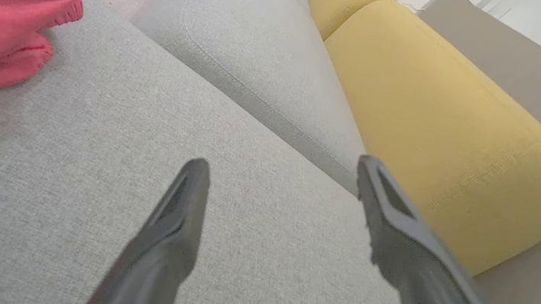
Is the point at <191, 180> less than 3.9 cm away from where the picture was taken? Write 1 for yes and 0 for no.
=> 0
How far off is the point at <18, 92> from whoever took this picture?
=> The point at <18, 92> has a depth from the camera of 23.8 cm.
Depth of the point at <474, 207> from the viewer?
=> Looking through the camera, the point at <474, 207> is about 75.1 cm away.
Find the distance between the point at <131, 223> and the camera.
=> The camera is separated from the point at <131, 223> by 23.9 cm.
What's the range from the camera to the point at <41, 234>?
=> The range from the camera to the point at <41, 234> is 19.6 cm.
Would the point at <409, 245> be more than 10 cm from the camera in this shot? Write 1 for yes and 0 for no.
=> 0
